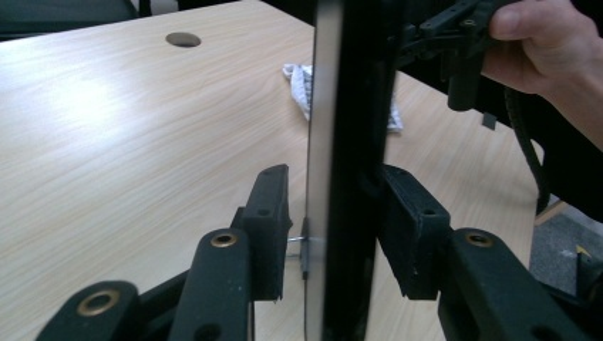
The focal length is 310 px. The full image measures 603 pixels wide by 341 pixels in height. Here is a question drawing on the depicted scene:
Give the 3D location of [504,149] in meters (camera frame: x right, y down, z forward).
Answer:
(0.288, -0.030, 0.437)

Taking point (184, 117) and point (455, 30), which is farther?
point (184, 117)

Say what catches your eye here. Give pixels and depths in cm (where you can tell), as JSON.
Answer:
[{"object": "tray", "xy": [349, 142]}, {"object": "striped white cloth", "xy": [302, 78], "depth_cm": 42.1}]

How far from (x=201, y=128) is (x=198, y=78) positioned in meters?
0.100

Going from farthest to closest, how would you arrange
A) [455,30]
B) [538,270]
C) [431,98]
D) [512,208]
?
1. [538,270]
2. [431,98]
3. [512,208]
4. [455,30]

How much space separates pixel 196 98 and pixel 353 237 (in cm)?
33.9

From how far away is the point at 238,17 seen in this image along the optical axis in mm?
555

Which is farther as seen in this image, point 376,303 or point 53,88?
point 53,88

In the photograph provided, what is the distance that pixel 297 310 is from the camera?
22.2 cm

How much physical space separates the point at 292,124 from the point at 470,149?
0.246m

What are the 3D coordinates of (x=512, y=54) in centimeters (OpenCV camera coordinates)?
(16.6, -9.1, 24.0)

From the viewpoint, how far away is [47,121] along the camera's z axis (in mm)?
293

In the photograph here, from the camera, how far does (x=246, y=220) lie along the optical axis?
2.92 inches

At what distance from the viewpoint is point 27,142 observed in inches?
10.67

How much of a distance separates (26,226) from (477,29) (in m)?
0.338

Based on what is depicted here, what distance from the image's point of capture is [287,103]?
402 millimetres

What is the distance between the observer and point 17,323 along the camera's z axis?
0.597 feet

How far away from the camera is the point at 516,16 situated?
0.619 feet
